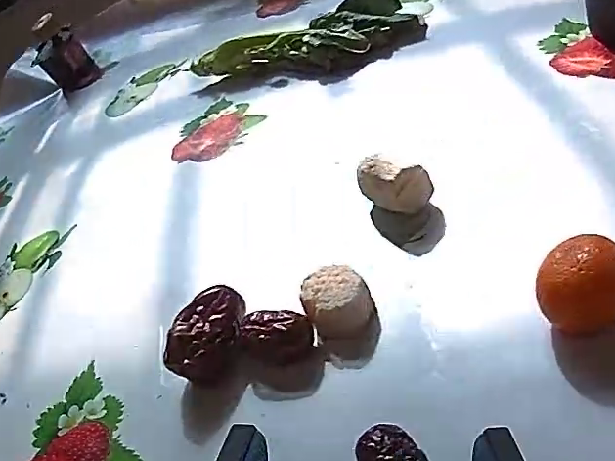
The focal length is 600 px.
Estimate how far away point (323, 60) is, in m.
0.410
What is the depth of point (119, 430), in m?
0.244
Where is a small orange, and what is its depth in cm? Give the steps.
Pixel: (583, 277)
Endpoints: (584, 234), (584, 333)
Apparent span = 333 - 234 = 99 px
Real span: about 3.3 cm
Depth = focal length * real span / apparent span = 600 * 3.3 / 99 = 20.0 cm
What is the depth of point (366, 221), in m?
0.285
